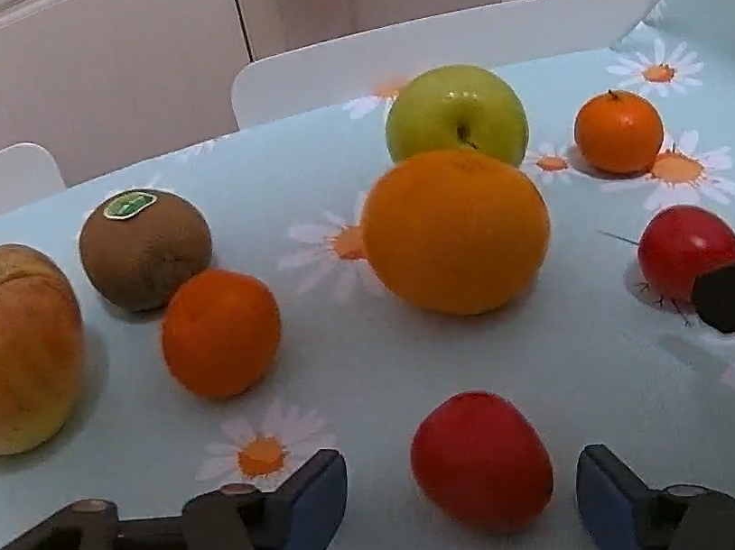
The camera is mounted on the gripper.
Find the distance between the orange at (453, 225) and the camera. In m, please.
About 0.191 m.
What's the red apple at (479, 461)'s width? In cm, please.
About 3.5 cm.
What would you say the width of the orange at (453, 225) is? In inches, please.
About 2.2 in.
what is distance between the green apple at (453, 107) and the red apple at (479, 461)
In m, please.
About 0.143 m.
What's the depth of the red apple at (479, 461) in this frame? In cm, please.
About 14.8 cm.
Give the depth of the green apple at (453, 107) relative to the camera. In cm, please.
About 24.1 cm.
